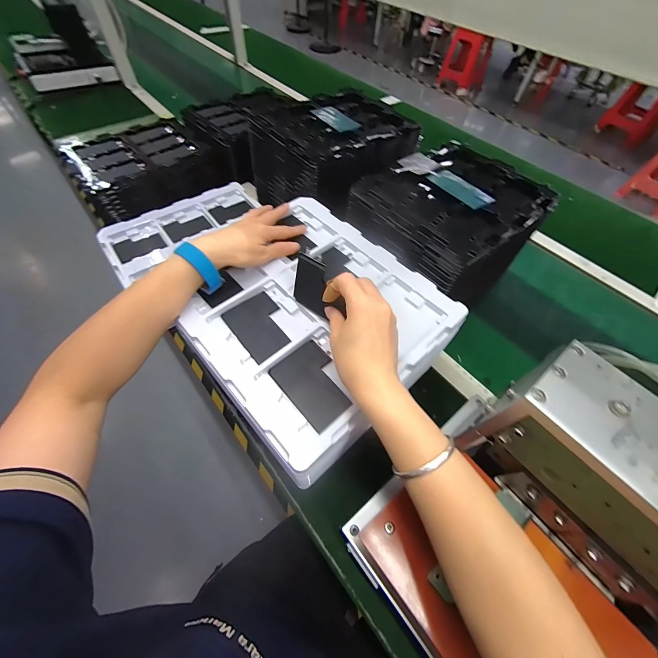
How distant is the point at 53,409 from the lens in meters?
0.283

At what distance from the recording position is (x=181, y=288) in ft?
1.079

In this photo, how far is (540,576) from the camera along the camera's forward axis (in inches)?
7.14

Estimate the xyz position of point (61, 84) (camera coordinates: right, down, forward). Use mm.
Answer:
(-851, -778, 936)

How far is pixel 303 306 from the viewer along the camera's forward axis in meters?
0.366

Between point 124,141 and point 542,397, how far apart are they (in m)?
0.907

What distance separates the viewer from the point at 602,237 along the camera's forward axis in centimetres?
69.8

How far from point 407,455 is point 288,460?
11.0 cm

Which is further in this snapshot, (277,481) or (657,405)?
(277,481)

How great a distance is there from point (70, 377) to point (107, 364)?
3.1 centimetres

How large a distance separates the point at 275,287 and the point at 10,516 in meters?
0.307

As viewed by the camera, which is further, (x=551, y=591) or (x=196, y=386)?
(x=196, y=386)

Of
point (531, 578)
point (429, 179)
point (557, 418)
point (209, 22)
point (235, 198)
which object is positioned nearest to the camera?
point (531, 578)

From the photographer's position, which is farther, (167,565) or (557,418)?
(167,565)

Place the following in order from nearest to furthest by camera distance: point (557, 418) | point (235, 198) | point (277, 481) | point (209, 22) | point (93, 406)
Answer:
point (557, 418) → point (93, 406) → point (277, 481) → point (235, 198) → point (209, 22)

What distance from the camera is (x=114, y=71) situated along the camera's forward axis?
0.994 meters

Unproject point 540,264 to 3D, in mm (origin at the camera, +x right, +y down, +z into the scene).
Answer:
(452, -137, 630)

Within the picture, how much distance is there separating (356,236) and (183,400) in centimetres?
77.8

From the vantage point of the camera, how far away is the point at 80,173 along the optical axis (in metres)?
0.608

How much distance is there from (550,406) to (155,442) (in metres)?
0.950

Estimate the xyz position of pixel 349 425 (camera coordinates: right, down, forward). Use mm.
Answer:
(21, 97, 295)

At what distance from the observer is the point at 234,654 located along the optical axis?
0.681 feet

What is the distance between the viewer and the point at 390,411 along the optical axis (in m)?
0.238
